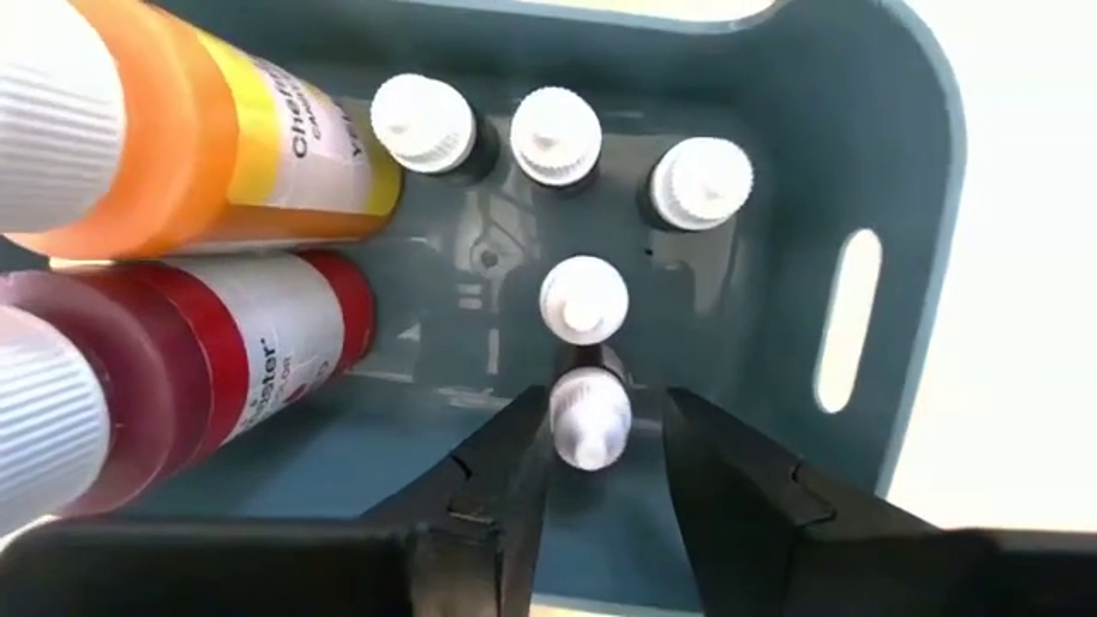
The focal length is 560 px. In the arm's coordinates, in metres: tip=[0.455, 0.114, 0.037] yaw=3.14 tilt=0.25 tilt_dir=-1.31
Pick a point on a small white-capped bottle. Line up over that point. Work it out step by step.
Small white-capped bottle: pixel (588, 417)
Going straight down, the gripper lands at: (604, 410)
Gap right in the image ≈ -0.004 m
Gap up in the image ≈ 0.000 m
Image right, in the arm's axes = (cos(yaw), sin(yaw)) = (cos(3.14), sin(3.14)) = (-1.000, 0.002)
Image up, in the arm's axes = (-sin(yaw), cos(yaw)) = (-0.002, -1.000)
Move = gap right * image right + gap up * image up = -0.004 * (-1.000, 0.002) + 0.000 * (-0.002, -1.000) = (0.004, 0.000) m
Target = tip + move = (0.455, 0.114) + (0.004, 0.000) = (0.459, 0.114) m
Length of the move = sqrt(0.004^2 + 0.000^2) = 0.004 m
Lined up before moving (within 0.02 m)? 0.004 < 0.02, so yes
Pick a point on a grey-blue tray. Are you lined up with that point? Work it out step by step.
Grey-blue tray: pixel (907, 172)
Going straight down, the gripper lands at: (604, 410)
Gap right in the image ≈ 0.047 m
Gap up in the image ≈ 0.043 m
Image right, in the arm's axes = (cos(yaw), sin(yaw)) = (cos(3.14), sin(3.14)) = (-1.000, 0.002)
Image up, in the arm's axes = (-sin(yaw), cos(yaw)) = (-0.002, -1.000)
Move = gap right * image right + gap up * image up = 0.047 * (-1.000, 0.002) + 0.043 * (-0.002, -1.000) = (-0.047, -0.043) m
Target = tip + move = (0.455, 0.114) + (-0.047, -0.043) = (0.408, 0.071) m
Length of the move = sqrt((-0.047)^2 + (-0.043)^2) = 0.064 m
Lined up (within 0.02 m)? 0.064 >= 0.02, so no
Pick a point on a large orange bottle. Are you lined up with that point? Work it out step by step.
Large orange bottle: pixel (223, 119)
Going straight down, the gripper lands at: (604, 410)
Gap right in the image ≈ -0.051 m
Gap up in the image ≈ 0.049 m
Image right, in the arm's axes = (cos(yaw), sin(yaw)) = (cos(3.14), sin(3.14)) = (-1.000, 0.002)
Image up, in the arm's axes = (-sin(yaw), cos(yaw)) = (-0.002, -1.000)
Move = gap right * image right + gap up * image up = -0.051 * (-1.000, 0.002) + 0.049 * (-0.002, -1.000) = (0.051, -0.049) m
Target = tip + move = (0.455, 0.114) + (0.051, -0.049) = (0.506, 0.065) m
Length of the move = sqrt(0.051^2 + (-0.049)^2) = 0.071 m
Lined up (within 0.02 m)? 0.071 >= 0.02, so no
